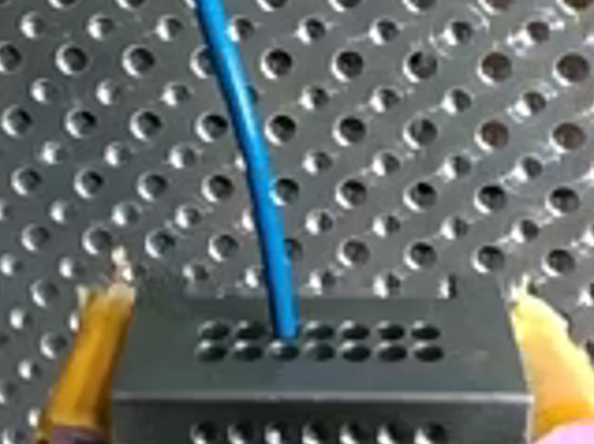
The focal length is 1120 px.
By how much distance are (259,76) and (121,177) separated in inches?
2.18

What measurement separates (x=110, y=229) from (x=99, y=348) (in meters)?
0.228

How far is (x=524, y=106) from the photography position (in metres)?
0.307

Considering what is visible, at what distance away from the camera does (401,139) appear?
31.7cm

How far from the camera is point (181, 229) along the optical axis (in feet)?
1.125

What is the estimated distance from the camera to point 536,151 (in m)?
0.311

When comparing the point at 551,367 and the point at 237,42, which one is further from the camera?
the point at 237,42

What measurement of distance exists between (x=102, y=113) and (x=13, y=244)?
0.058 metres

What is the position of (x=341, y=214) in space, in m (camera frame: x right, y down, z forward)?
(0.013, -0.002, 0.331)

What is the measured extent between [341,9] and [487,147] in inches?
2.23

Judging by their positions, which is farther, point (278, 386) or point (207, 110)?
point (207, 110)

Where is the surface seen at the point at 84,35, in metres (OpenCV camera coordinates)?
(-0.060, -0.053, 0.318)

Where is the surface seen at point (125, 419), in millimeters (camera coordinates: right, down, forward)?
(-17, 19, 110)

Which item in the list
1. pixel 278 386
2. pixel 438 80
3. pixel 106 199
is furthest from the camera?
pixel 106 199

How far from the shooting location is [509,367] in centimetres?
11.3

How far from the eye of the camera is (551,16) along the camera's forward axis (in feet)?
0.960

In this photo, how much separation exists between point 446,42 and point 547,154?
4.3cm

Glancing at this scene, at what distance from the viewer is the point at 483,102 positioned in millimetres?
307

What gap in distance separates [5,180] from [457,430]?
0.850 feet

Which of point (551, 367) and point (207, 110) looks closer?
point (551, 367)

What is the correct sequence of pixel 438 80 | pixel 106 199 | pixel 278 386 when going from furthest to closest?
pixel 106 199 → pixel 438 80 → pixel 278 386

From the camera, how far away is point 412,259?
13.23 inches

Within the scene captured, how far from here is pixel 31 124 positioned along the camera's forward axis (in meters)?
0.334
